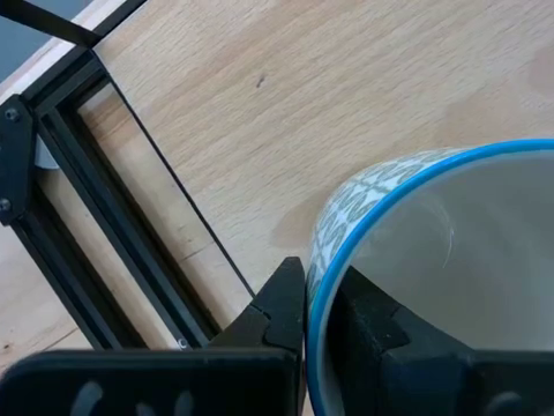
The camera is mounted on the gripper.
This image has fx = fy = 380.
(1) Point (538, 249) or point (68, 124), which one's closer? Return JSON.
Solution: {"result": "point (538, 249)"}
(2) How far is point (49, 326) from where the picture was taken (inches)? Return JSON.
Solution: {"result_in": 10.6}
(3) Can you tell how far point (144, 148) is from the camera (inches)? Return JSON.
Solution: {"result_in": 9.5}
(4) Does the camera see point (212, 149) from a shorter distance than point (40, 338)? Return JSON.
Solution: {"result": true}
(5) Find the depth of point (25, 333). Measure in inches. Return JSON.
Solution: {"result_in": 10.8}
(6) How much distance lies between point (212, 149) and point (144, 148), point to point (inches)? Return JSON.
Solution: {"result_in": 3.0}
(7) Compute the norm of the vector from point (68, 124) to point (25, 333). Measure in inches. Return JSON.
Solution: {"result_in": 6.3}
